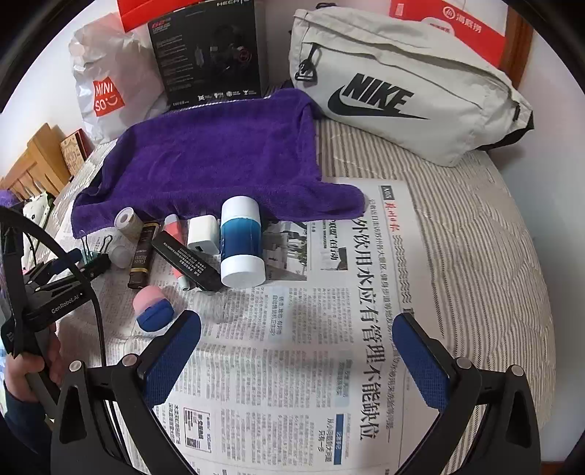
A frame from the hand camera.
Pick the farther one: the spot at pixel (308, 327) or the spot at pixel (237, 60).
spot at pixel (237, 60)
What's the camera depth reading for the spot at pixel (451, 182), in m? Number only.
0.257
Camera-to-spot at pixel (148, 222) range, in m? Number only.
0.214
